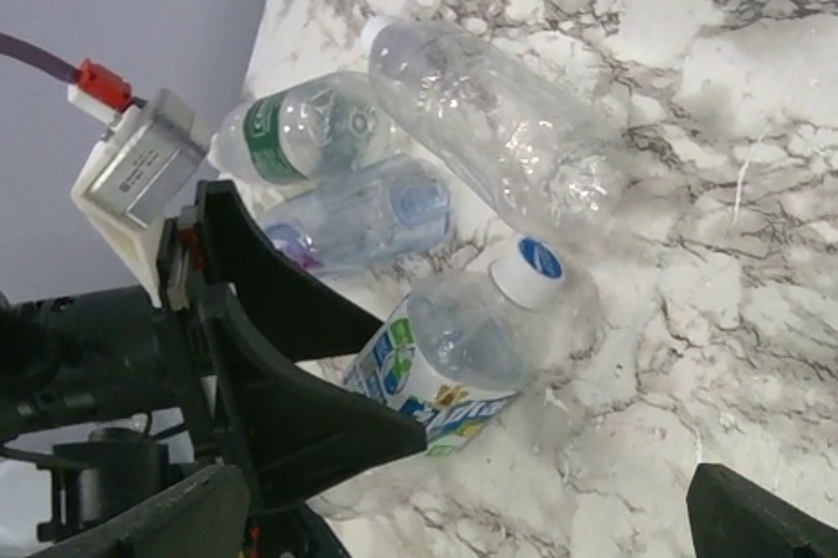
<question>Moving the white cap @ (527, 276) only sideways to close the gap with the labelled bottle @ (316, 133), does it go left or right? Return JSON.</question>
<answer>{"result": "left"}</answer>
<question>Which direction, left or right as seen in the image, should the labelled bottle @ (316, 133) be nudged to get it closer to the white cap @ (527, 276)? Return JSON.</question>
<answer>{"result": "right"}</answer>
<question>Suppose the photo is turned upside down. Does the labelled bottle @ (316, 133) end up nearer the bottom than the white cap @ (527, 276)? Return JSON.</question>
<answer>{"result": "yes"}</answer>
